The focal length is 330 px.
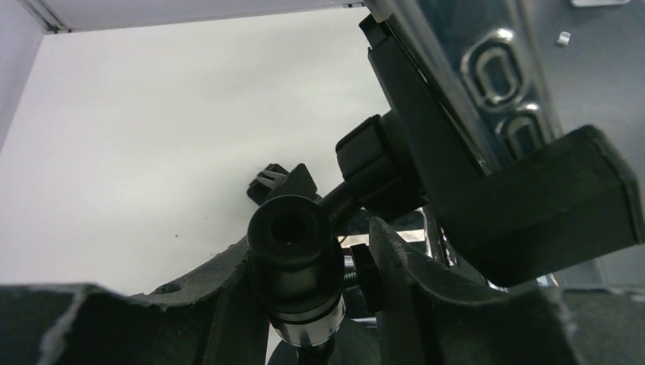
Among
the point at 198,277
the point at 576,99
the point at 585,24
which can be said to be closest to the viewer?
the point at 198,277

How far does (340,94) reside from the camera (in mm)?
589

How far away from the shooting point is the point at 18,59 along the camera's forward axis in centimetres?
63.1

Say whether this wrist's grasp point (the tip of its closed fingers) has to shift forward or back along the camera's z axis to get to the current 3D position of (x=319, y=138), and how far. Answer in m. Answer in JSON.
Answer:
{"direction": "forward", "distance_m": 0.403}

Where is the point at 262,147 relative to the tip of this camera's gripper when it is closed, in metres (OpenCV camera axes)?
(-0.106, -0.080, 0.400)

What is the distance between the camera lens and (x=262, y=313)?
10.9cm

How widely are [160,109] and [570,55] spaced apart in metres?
0.761

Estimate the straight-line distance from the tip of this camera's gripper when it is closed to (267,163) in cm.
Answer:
40.1

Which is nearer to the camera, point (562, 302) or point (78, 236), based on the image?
point (562, 302)

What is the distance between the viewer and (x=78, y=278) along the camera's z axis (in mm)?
470

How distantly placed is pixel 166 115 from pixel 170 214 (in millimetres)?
189

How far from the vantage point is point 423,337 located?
0.222 feet

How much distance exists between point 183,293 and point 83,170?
1.988 ft

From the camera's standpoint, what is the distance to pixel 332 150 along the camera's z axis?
1.776 ft

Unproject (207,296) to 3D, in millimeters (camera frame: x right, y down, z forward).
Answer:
(-25, 23, 67)

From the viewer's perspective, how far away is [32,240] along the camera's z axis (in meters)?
0.496

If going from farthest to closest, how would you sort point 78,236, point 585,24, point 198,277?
point 585,24
point 78,236
point 198,277

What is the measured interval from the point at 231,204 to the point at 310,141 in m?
0.165

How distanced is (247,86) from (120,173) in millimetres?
262

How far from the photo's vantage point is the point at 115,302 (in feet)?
0.131

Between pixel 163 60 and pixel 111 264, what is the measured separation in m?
0.393

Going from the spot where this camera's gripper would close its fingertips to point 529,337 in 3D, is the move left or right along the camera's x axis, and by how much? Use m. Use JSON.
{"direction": "right", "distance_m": 0.026}

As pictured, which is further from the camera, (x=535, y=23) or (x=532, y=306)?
(x=535, y=23)

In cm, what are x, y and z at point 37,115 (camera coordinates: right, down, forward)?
(-52.8, -12.3, 59.2)

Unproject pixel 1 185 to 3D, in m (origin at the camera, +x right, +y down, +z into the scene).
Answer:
(-0.535, 0.004, 0.536)

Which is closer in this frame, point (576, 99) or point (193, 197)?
point (193, 197)

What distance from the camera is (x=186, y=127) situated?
0.570 metres
